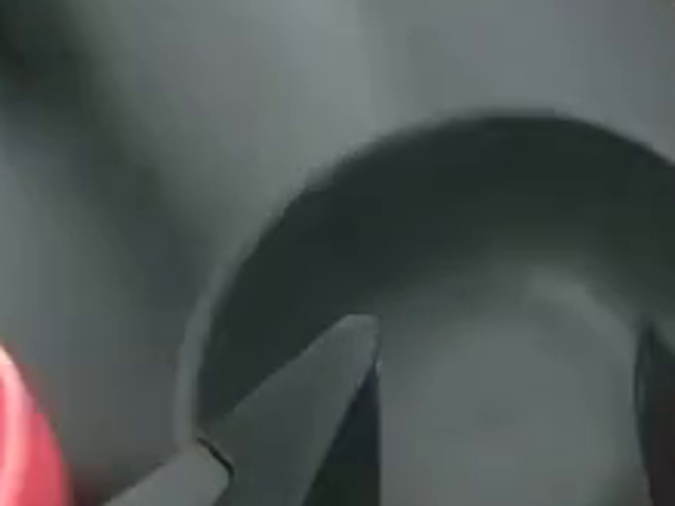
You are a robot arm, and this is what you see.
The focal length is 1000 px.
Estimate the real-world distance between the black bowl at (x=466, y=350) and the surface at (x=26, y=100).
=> 12.5 inches
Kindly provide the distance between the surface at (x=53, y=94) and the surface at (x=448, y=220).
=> 11.4 inches
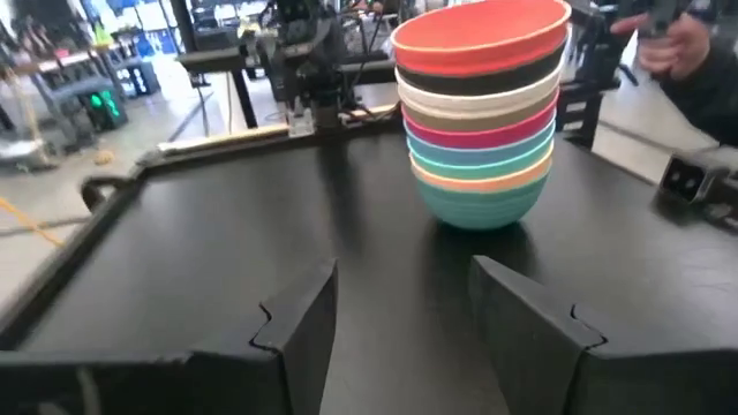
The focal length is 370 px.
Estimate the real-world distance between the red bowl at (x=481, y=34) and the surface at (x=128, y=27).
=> 242.2 inches
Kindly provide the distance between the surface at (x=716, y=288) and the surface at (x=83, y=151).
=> 193.2 inches
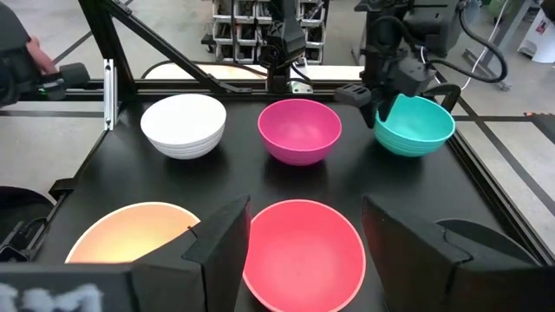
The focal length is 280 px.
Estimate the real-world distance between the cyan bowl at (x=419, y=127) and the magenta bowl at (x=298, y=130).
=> 9.6 inches
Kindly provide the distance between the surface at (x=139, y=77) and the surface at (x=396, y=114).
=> 25.3 inches
